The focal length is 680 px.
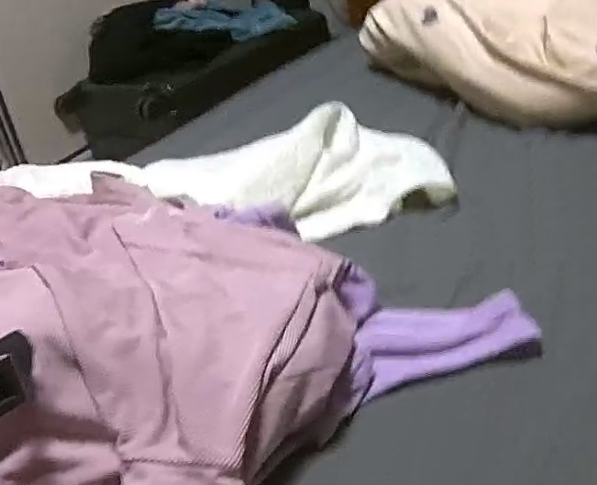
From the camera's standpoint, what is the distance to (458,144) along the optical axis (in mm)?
594

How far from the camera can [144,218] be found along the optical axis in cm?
43.7

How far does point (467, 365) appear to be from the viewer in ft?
1.159

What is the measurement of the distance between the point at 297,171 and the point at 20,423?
318 mm

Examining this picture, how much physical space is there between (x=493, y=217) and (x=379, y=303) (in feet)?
0.411

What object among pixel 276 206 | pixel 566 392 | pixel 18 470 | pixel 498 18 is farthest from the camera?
pixel 498 18

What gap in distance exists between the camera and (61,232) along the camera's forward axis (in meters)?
0.399

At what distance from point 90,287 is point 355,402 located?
0.148 metres

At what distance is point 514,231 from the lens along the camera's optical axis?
46.4 cm

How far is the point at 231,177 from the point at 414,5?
0.321 m

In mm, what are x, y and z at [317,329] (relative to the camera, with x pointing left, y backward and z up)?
(-9, -327, -42)

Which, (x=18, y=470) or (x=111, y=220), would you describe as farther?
(x=111, y=220)

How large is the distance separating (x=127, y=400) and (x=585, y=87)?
18.53 inches

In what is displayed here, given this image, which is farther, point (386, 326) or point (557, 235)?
point (557, 235)

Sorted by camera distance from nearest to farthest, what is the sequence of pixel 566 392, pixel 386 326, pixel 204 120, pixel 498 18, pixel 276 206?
pixel 566 392 → pixel 386 326 → pixel 276 206 → pixel 498 18 → pixel 204 120

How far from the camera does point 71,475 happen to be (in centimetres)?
27.4

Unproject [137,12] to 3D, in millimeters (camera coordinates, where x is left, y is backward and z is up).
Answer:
(448, -1818, 659)

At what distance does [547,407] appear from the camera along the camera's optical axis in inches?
12.69

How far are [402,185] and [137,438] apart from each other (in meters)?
0.309

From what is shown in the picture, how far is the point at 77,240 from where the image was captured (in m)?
0.400

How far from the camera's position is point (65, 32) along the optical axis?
72.70 inches

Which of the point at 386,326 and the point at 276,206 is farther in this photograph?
the point at 276,206

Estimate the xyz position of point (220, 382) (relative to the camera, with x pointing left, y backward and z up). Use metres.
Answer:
(0.034, -0.292, -0.061)
